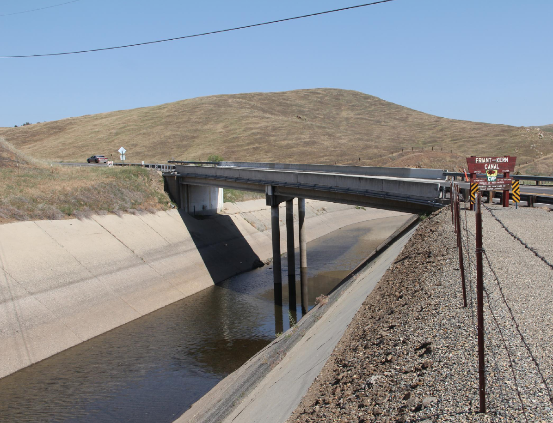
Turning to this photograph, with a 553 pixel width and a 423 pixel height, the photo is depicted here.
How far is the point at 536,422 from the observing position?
5586 mm

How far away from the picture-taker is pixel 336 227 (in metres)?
52.3

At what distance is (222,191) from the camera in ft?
145

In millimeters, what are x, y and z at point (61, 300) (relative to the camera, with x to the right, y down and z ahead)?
(-11240, 4682, 23234)

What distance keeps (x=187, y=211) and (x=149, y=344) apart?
2078 cm

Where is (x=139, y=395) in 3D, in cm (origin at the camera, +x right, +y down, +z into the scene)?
(-519, 700, 1681)

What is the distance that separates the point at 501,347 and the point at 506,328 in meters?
0.95

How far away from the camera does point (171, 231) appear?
118ft

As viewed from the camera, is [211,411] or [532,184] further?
[532,184]

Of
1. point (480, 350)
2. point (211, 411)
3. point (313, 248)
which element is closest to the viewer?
point (480, 350)

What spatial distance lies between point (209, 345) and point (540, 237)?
1473 centimetres

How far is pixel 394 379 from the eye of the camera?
25.5ft

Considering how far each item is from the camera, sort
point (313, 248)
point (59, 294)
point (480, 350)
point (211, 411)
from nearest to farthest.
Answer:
1. point (480, 350)
2. point (211, 411)
3. point (59, 294)
4. point (313, 248)

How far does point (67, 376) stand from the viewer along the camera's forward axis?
18.5m

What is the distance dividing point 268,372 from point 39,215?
22.6 m

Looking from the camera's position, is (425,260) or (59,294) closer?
(425,260)

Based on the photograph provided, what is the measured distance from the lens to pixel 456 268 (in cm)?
1262

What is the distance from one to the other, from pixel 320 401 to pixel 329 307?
29.2 feet

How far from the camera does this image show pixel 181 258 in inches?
1314

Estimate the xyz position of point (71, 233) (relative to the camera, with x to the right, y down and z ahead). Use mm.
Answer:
(-13314, 1459, 28891)

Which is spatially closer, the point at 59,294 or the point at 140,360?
the point at 140,360

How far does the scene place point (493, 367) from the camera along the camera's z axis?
6996 mm

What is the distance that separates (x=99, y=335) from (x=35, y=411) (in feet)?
23.6
